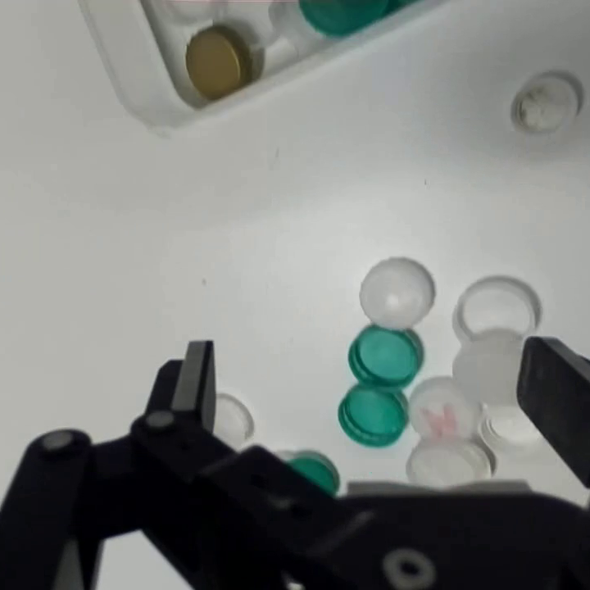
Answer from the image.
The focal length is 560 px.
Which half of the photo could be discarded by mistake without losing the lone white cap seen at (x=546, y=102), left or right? Left
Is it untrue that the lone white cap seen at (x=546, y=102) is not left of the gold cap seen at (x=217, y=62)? No
